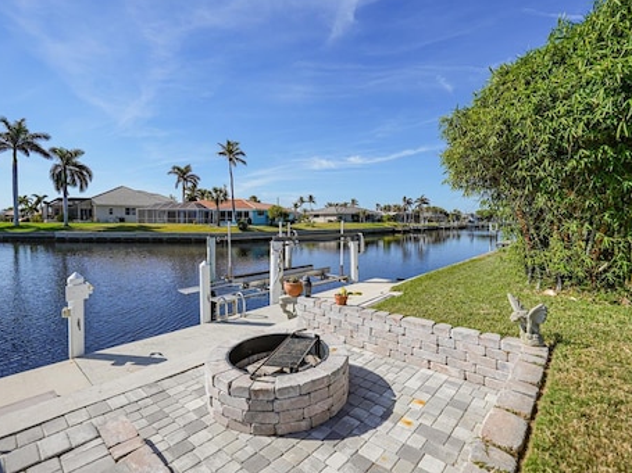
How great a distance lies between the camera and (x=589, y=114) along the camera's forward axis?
520 centimetres

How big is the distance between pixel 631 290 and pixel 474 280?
3817mm

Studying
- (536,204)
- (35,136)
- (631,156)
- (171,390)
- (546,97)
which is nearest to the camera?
(171,390)

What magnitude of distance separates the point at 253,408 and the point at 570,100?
263 inches

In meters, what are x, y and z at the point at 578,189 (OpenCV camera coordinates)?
(4.99, -0.91, 6.34)

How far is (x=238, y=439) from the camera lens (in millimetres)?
3433

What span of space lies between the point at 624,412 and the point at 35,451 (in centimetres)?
540

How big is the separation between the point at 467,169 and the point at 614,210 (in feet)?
11.0

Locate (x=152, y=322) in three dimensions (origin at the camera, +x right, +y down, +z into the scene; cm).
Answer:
(-498, 259, 1019)

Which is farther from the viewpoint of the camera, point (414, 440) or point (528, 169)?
point (528, 169)

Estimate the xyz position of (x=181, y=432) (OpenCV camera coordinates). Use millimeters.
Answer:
(-1400, 2025, 3526)

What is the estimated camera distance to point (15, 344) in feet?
27.3

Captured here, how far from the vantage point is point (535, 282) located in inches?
330

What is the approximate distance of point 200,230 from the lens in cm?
3754

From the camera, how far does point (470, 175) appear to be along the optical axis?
352 inches

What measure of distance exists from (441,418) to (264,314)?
16.3ft

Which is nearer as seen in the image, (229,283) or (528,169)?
(528,169)

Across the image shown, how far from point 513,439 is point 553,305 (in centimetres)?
484

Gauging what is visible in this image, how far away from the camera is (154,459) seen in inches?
113

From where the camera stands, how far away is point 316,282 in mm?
12659

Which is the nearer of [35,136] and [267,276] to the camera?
[267,276]

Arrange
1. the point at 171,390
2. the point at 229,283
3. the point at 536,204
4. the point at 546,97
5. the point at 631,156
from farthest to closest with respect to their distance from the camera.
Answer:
1. the point at 229,283
2. the point at 536,204
3. the point at 546,97
4. the point at 631,156
5. the point at 171,390

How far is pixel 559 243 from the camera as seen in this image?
7315 mm
